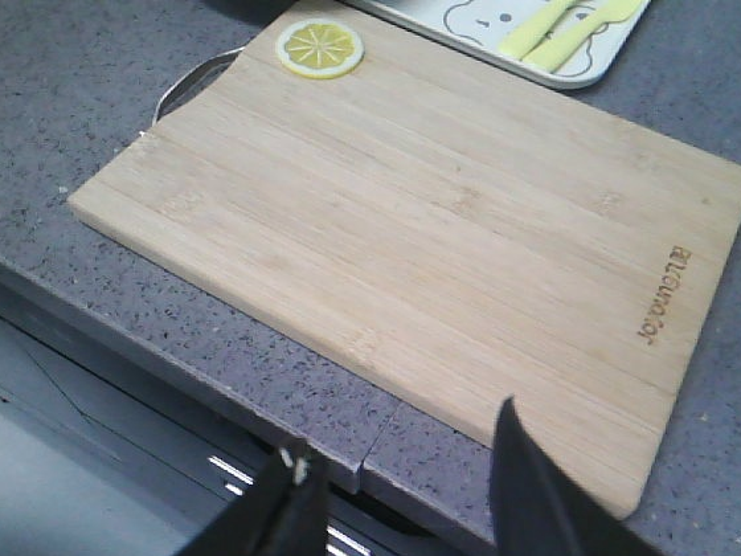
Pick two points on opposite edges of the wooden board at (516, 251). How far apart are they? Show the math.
Actual size ≈ 32.2 cm
Edge pixels: (211, 85), (693, 348)
Size in pixels = √((693 - 211)² + (348 - 85)²) = 549 px
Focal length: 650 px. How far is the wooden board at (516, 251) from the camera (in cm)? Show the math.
Depth = focal length × actual size / size in pixels = 650 × 32.2 / 549 = 38.1 cm
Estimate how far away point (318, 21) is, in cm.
45.3
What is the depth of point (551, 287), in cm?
34.7
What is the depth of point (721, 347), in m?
0.351
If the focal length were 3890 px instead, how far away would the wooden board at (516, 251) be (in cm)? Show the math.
Depth = focal length × actual size / size in pixels = 3890 × 32.2 / 549 = 228.2 cm
